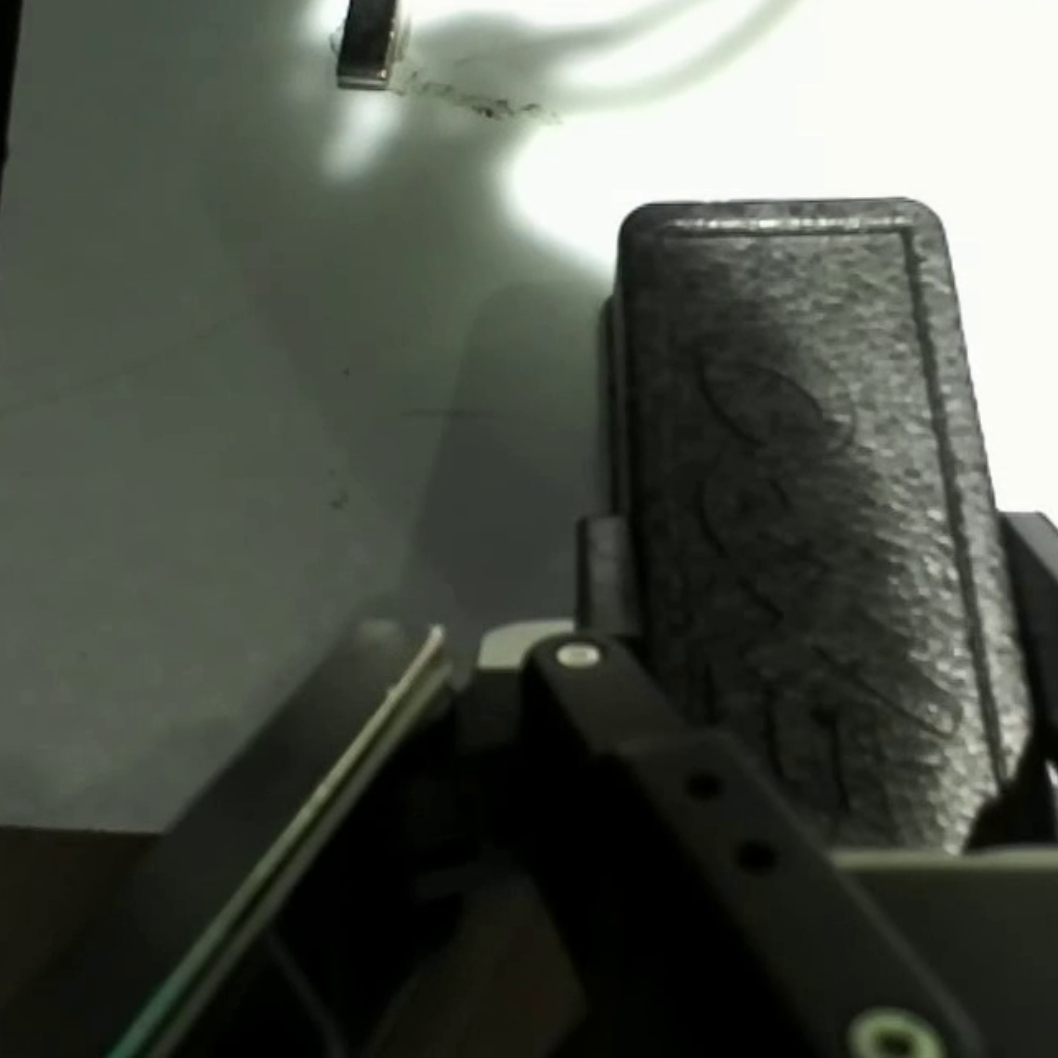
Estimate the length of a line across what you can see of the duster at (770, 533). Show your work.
Actual size ≈ 4.7 cm
Endpoints: (633, 555), (990, 499)
Size in pixels = √((990 - 633)² + (555 - 499)²) = 361 px
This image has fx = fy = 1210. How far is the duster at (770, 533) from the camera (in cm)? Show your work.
Distance from the camera = focal length × actual size / size in pixels = 1210 × 4.7 / 361 = 15.8 cm
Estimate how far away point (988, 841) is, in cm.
13.5
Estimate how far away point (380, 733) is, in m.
0.108
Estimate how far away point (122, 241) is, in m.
0.227
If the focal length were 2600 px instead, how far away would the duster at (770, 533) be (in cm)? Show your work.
Distance from the camera = focal length × actual size / size in pixels = 2600 × 4.7 / 361 = 33.9 cm
